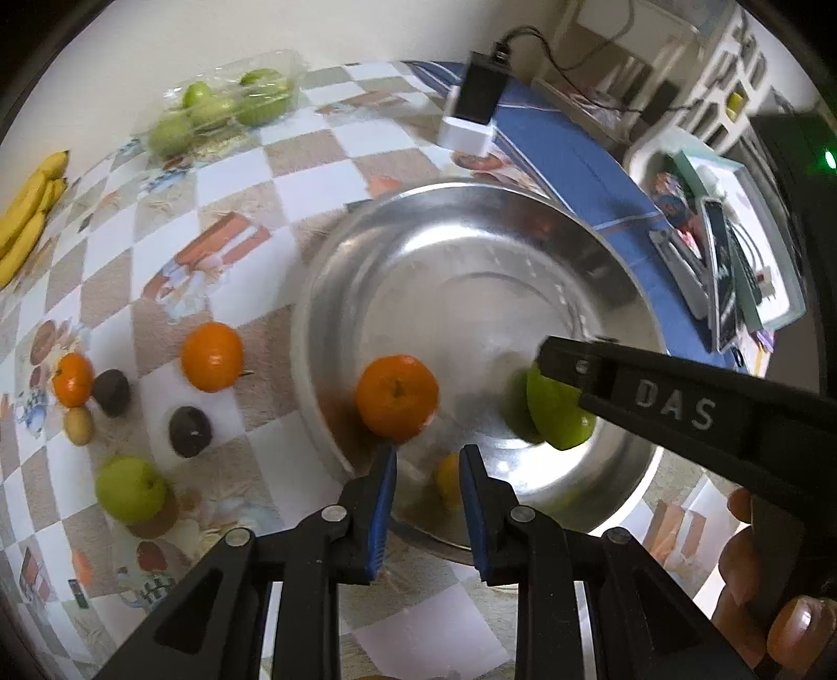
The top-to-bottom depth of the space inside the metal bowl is 1.2 in.
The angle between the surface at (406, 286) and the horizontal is 4°.
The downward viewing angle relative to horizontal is 66°.
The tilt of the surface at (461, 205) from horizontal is 56°.
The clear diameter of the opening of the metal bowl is 8.4 in.
